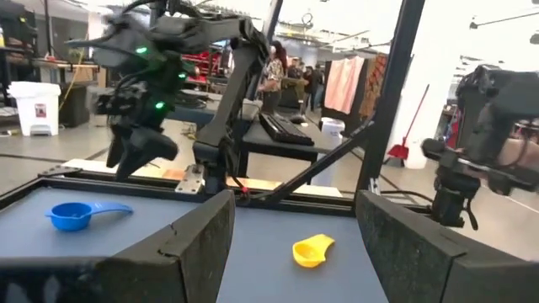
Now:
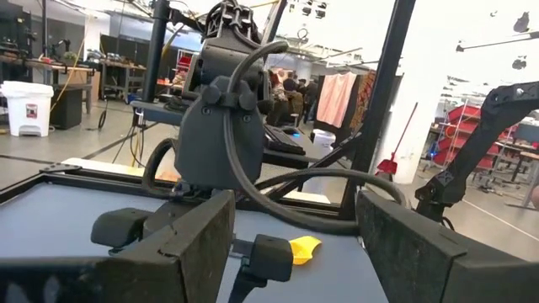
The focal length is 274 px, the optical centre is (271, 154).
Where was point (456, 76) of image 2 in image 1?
[469, 55]
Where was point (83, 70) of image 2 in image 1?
[89, 67]
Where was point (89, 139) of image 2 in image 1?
[99, 136]
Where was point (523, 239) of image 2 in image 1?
out of view
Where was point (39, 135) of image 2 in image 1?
[49, 134]
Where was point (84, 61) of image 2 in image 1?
[90, 58]
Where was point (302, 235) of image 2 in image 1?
[315, 233]
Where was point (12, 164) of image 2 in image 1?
[24, 164]
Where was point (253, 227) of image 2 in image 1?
[263, 226]
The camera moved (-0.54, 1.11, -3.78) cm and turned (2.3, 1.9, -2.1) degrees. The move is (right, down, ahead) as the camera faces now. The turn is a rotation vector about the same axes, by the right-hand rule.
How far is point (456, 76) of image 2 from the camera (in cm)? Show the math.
In image 1: (469, 55)
Lens distortion: small
Corrected for the turn = (469, 55) rotated by (-2.3, -1.9, 2.1) degrees = (456, 76)
Shift in x = 456 - 456 = 0 px, too small to triangulate
Depth: about 442.3 cm
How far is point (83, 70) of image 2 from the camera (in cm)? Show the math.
In image 1: (89, 67)
Lens distortion: small
Corrected for the turn = (89, 67) rotated by (-2.3, -1.9, 2.1) degrees = (81, 70)
Shift in x = 81 - 83 = -2 px, too small to triangulate
Depth: about 415.8 cm
